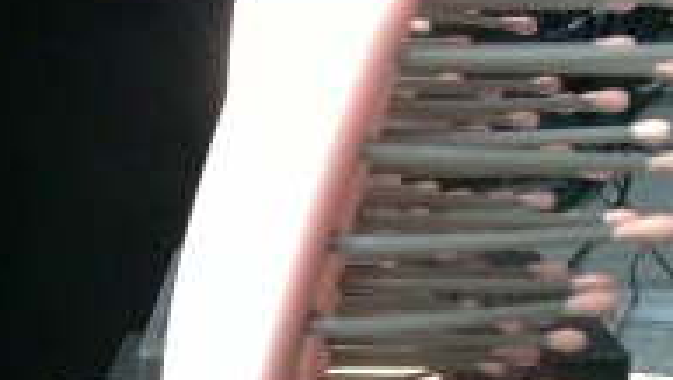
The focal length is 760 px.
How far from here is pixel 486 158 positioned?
6.4cm

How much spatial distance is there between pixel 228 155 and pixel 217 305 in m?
0.012

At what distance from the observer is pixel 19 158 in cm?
114.1

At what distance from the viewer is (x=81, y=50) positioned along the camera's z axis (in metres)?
1.227

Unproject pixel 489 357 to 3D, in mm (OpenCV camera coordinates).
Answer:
(15, 16, 73)

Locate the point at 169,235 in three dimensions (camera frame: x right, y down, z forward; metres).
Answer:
(-0.306, 0.083, 1.358)

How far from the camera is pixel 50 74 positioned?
3.883ft

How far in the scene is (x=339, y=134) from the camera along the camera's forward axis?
0.057 metres

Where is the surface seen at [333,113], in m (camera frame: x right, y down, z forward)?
(0.000, -0.006, 0.057)

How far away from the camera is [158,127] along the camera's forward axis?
1340 mm

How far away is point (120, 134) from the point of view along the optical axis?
1.282 metres

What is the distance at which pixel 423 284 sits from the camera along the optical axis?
0.236 ft

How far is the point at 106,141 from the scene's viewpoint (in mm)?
1259

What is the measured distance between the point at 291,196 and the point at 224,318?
0.036 ft
